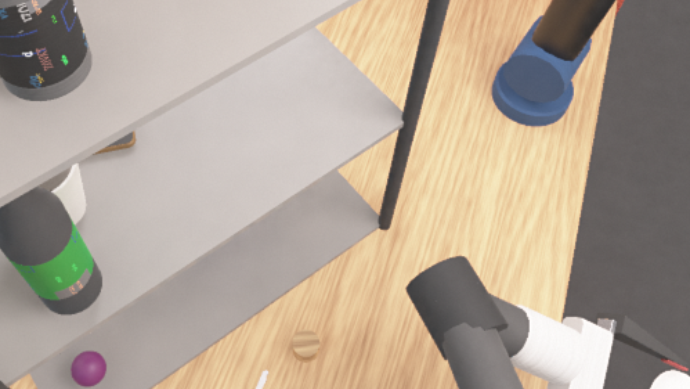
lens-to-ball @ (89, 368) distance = 84.8 cm
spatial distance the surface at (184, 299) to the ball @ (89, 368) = 15.1 cm
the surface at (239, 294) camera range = 95.2 cm
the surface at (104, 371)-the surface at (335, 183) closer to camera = The surface at (104, 371)
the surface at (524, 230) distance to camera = 103.9 cm
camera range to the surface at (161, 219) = 71.9 cm
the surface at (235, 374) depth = 90.9 cm
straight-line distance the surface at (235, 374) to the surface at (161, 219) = 28.1 cm
